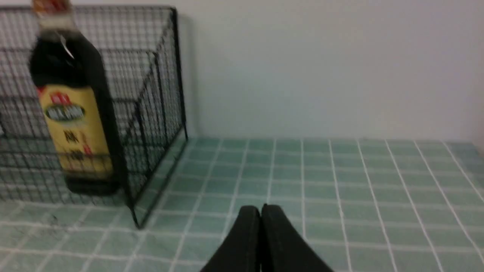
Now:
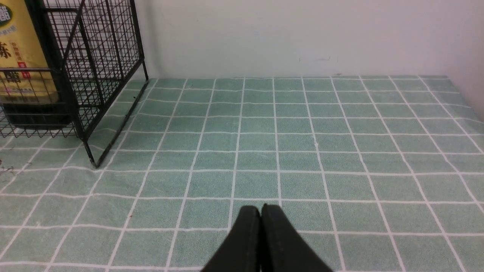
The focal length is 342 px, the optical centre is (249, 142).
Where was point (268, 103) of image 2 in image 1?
[297, 166]
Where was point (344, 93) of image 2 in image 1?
[370, 158]
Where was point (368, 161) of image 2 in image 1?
[390, 233]
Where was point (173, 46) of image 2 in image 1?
[211, 111]
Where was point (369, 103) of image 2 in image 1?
[394, 170]
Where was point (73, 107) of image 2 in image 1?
[124, 176]
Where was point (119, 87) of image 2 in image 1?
[164, 153]
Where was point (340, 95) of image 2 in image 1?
[366, 160]
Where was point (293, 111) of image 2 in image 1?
[319, 176]
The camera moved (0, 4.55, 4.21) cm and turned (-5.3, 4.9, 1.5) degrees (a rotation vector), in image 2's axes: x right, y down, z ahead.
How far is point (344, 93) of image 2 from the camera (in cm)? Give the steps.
In image 1: (370, 158)
Lens distortion: small
With the camera's turn undone = (370, 158) rotated by (5.3, -4.9, -1.5) degrees = (338, 124)
Shift in y = 124 - 93 = 31 px
Pixels from centre = 124 - 142 = -18 px
Depth = (focal length · move down - pixels from centre · move ahead) / shift = (342 · 4.55 - (-18) · 4.21) / 31 = (1556.1 - (-75.78)) / 31 = 1631.88 / 31 = 52.6 cm
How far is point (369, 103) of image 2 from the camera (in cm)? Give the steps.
In image 1: (394, 170)
Lens distortion: small
With the camera's turn undone = (394, 170) rotated by (5.3, -4.9, -1.5) degrees = (361, 135)
Shift in y = 135 - 103 = 32 px
Pixels from centre = 135 - 142 = -7 px
Depth = (focal length · move down - pixels from centre · move ahead) / shift = (342 · 4.55 - (-7) · 4.21) / 32 = (1556.1 - (-29.47)) / 32 = 1585.57 / 32 = 49.5 cm
